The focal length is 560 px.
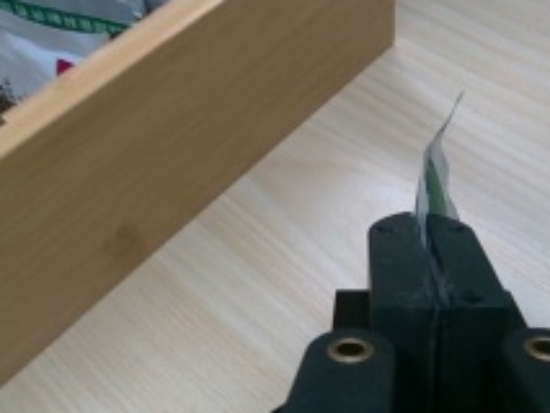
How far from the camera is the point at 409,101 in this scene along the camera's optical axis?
234 millimetres

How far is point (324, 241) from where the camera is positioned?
0.206 metres

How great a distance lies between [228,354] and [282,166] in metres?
0.077

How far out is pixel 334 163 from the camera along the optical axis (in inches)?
8.81

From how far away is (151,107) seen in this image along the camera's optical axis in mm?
175

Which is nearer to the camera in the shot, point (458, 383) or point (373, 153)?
point (458, 383)

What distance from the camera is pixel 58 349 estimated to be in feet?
0.660

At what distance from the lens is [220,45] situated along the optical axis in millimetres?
181

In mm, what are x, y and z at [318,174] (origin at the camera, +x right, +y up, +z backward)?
(18, 13, -222)

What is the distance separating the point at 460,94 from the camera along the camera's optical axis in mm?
232

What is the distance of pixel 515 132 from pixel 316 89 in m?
0.083

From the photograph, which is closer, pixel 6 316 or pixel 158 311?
pixel 6 316

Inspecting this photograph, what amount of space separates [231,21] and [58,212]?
76mm

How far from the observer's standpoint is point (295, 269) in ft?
0.662

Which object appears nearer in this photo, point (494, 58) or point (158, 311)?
point (158, 311)

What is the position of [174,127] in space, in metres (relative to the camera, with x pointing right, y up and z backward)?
(-0.031, 0.025, -0.186)

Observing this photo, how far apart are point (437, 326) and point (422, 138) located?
0.518 feet

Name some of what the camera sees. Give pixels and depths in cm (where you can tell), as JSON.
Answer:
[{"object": "box wall", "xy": [117, 184], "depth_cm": 18.3}, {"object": "sachet", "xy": [437, 176]}]
